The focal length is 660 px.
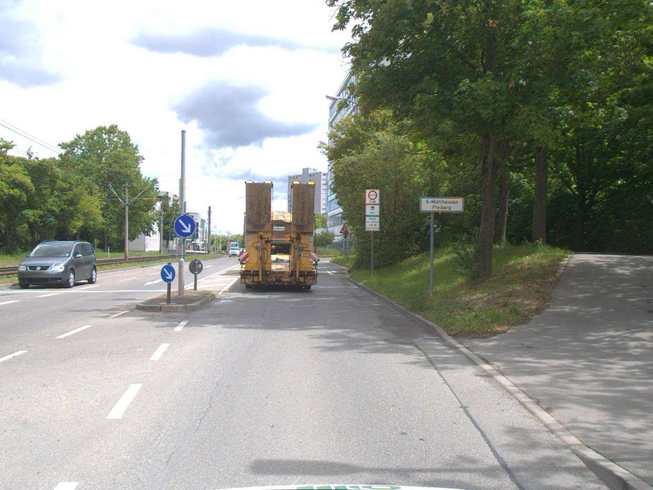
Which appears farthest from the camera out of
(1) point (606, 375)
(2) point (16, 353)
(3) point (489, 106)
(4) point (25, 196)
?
(4) point (25, 196)

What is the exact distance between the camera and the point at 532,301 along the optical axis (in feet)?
44.6

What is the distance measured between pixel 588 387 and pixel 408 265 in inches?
895

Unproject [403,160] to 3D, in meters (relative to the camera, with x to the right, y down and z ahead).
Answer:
(3.74, -3.91, 32.18)

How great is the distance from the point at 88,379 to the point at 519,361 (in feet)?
17.9

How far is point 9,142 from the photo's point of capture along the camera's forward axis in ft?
150

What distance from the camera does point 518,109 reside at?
1367 centimetres

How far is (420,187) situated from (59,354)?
80.8 ft

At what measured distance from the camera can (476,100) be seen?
14.3 m

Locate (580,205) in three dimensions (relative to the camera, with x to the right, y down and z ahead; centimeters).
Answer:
(1355, -201, 3538)

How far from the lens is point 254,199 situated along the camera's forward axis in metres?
20.9

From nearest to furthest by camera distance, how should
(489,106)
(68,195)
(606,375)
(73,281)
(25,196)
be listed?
(606,375)
(489,106)
(73,281)
(25,196)
(68,195)

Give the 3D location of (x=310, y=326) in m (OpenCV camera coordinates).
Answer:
(-0.30, 1.46, 12.42)

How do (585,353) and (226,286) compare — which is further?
(226,286)

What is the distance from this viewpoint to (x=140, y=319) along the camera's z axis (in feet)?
43.0

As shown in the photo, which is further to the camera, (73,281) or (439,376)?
(73,281)

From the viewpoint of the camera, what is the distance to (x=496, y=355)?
938cm

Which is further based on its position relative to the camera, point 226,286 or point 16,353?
point 226,286

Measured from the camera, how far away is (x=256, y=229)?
21.0 m

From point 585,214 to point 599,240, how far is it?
168 cm

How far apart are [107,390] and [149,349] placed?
2787mm

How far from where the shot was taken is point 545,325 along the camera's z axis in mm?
11674

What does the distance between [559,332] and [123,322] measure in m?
7.88
